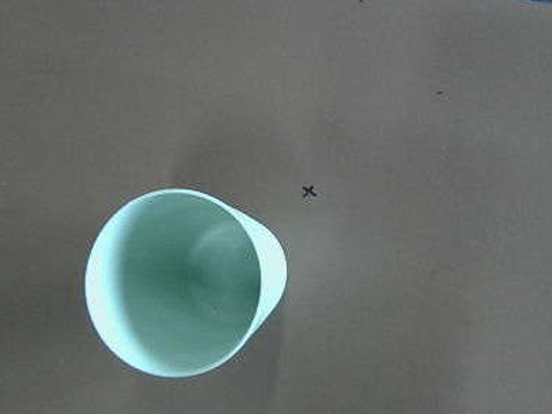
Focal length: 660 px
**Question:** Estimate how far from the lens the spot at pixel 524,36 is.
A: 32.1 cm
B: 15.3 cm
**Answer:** A

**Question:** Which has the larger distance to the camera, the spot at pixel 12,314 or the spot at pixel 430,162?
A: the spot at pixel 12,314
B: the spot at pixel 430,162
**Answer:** A

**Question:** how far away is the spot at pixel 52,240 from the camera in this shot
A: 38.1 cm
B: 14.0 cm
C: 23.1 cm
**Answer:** A

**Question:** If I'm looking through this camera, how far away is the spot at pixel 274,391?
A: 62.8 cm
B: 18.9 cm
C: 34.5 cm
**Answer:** C

